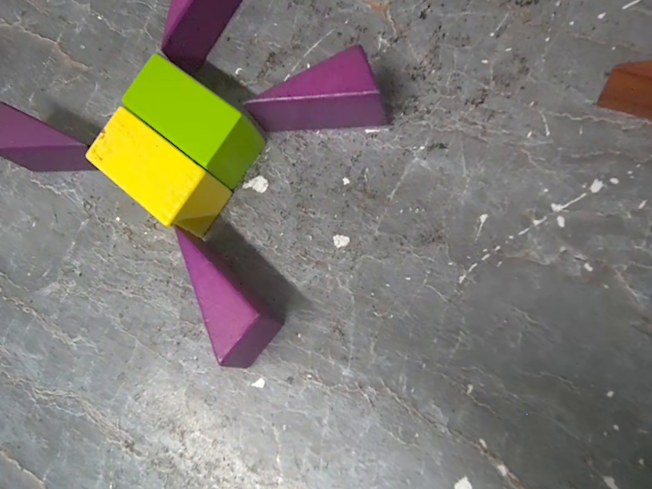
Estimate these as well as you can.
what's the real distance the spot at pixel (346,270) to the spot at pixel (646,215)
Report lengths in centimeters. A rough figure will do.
13 centimetres
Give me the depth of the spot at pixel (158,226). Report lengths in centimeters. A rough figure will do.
27 centimetres
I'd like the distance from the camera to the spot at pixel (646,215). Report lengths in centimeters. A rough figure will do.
21 centimetres
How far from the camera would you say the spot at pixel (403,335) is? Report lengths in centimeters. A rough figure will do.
23 centimetres
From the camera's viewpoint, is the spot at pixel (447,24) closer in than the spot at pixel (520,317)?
no
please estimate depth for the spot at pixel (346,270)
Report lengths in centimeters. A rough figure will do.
24 centimetres
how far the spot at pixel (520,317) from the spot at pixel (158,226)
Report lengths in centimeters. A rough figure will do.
18 centimetres
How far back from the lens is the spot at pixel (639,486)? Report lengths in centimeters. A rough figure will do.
19 centimetres
